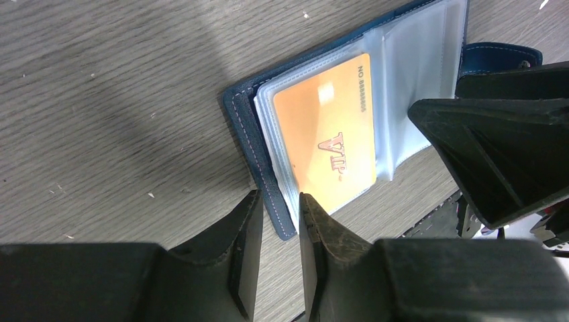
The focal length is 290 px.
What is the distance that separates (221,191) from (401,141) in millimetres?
119

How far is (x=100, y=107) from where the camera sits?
0.338ft

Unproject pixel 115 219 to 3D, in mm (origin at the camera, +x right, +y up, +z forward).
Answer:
(-73, -25, 125)

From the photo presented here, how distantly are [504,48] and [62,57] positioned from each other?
22.5 centimetres

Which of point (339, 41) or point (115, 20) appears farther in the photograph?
point (339, 41)

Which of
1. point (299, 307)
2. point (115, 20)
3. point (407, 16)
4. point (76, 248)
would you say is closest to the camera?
point (76, 248)

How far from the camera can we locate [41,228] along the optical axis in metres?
0.111

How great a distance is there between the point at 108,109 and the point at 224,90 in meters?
0.044

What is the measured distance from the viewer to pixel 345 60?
0.137 metres

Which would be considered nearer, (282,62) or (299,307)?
(282,62)

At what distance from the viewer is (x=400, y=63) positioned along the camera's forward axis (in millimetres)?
158

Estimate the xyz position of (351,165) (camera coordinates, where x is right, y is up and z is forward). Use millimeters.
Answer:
(39, -2, 169)

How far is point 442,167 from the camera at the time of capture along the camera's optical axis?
0.254 metres

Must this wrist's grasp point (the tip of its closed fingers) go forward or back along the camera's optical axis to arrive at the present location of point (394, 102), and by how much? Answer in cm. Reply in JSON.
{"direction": "forward", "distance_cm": 1.9}

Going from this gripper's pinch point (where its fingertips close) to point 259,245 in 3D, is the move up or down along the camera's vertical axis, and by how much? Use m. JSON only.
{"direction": "down", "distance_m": 0.018}

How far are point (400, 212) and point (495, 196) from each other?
10.5 centimetres

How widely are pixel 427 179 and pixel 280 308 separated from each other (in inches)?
6.41

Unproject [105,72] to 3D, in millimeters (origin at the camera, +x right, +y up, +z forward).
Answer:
(-62, 31, 100)

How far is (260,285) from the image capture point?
0.197 metres

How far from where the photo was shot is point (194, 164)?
0.132m

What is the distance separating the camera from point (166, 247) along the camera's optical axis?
0.473ft

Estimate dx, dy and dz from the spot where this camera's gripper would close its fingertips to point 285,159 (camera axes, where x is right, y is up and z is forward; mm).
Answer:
(4, 19, -6)

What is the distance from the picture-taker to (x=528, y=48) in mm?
165

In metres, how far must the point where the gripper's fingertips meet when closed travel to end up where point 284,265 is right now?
0.074

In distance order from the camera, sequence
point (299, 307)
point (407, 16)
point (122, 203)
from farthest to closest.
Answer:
1. point (299, 307)
2. point (407, 16)
3. point (122, 203)

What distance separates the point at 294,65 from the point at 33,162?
0.107 meters
